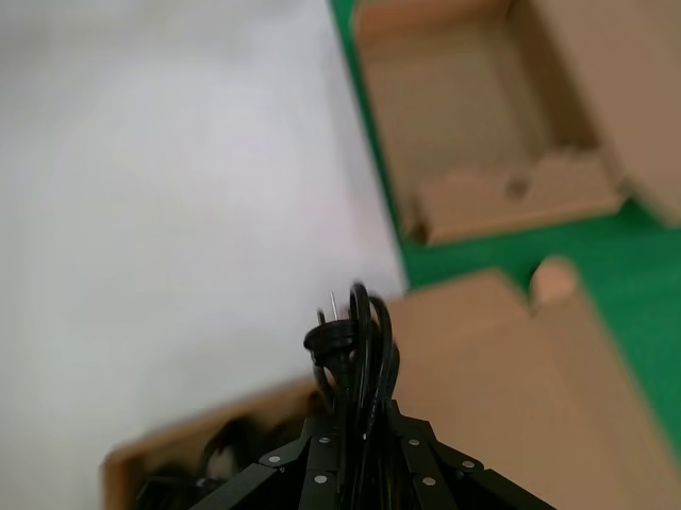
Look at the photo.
[INFO] 3D dist pixel (634, 377) to pixel (542, 326): 86 mm
[INFO] measured depth of pixel (144, 77): 419 mm
[INFO] farther object (pixel (232, 428) | pixel (244, 260)): pixel (244, 260)
[INFO] Distance (pixel (244, 260), pixel (507, 345)): 230 mm
[INFO] pixel (152, 122) camera range: 402 mm
[INFO] measured depth of pixel (634, 377): 345 mm
